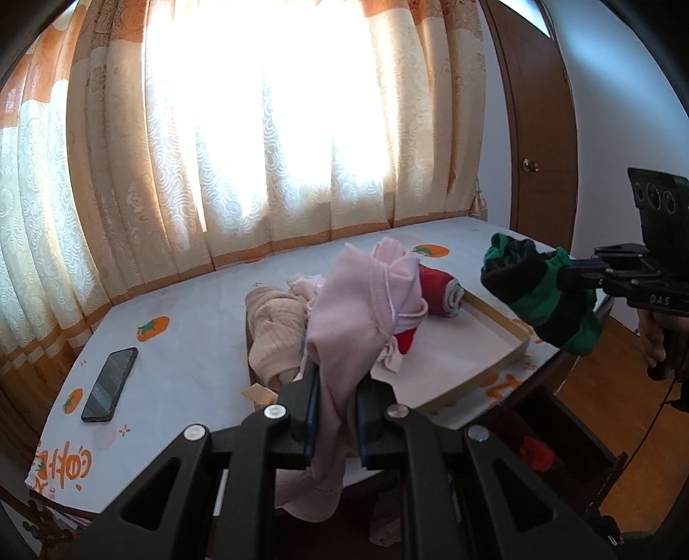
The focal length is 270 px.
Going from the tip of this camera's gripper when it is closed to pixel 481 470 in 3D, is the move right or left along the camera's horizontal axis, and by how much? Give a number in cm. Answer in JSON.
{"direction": "right", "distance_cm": 3.7}

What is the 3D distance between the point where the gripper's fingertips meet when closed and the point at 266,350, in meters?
0.148

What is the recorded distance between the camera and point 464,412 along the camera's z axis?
8.19 inches

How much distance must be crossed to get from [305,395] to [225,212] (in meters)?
0.576

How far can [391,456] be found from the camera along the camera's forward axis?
63 mm

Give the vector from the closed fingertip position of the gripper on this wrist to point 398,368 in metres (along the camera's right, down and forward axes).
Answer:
(0.068, 0.047, 0.146)

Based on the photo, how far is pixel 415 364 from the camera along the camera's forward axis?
280mm

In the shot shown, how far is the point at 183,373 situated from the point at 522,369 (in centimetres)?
42.3

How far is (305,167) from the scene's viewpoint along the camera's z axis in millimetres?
567

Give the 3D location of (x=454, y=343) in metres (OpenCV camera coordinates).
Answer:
(0.145, 0.060, 0.298)

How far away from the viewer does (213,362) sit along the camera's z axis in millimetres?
317

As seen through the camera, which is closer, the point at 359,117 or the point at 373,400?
the point at 373,400

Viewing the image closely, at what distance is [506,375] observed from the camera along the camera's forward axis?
0.767 feet

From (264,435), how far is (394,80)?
2.537ft

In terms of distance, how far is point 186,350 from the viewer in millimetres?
342

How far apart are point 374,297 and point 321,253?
536 mm

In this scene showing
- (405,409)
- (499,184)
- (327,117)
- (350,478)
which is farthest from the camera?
(499,184)

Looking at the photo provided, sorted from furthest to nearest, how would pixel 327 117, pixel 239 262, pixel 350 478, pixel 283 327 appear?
pixel 239 262 → pixel 327 117 → pixel 283 327 → pixel 350 478

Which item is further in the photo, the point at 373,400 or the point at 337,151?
the point at 337,151

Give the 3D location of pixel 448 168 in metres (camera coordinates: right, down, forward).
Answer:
(0.334, -0.379, 0.678)

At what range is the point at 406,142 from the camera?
59.8cm

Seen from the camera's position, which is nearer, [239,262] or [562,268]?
[562,268]

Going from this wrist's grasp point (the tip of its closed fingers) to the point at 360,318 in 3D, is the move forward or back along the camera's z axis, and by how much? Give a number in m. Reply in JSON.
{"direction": "back", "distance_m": 0.038}

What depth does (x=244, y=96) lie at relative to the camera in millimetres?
429

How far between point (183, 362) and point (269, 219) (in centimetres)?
40.3

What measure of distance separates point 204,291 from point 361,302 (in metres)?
0.512

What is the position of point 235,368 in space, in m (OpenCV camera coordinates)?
(-0.127, 0.094, 0.304)
